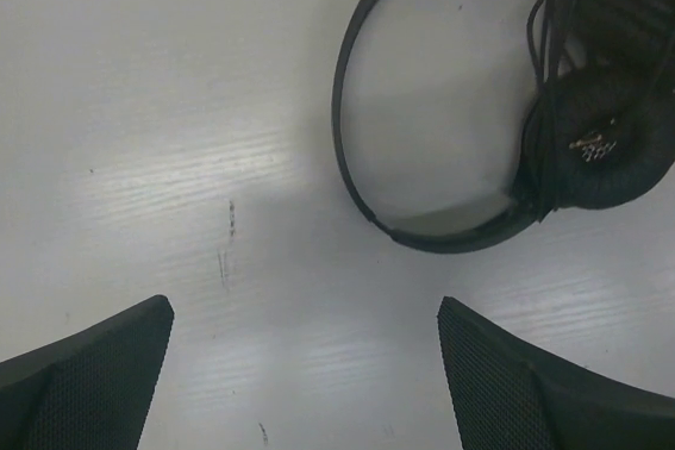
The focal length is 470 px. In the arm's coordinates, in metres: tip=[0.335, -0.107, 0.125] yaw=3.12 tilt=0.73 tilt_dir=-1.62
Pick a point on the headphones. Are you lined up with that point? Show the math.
Headphones: pixel (604, 126)
Going straight down, the gripper lands at: (305, 251)
Gap right in the picture ~ 0.137 m
Gap up in the picture ~ 0.065 m
Picture right, in the arm's axes = (cos(yaw), sin(yaw)) = (cos(3.12), sin(3.12)) = (-1.000, 0.022)
Picture up, in the arm's axes = (-sin(yaw), cos(yaw)) = (-0.022, -1.000)
Move = gap right * picture right + gap up * picture up = 0.137 * (-1.000, 0.022) + 0.065 * (-0.022, -1.000) = (-0.138, -0.062) m
Goal = tip + move = (0.335, -0.107) + (-0.138, -0.062) = (0.197, -0.169) m
Distance to move = sqrt((-0.138)**2 + (-0.062)**2) = 0.151 m
Lined up (within 0.02 m)? 0.151 >= 0.02, so no
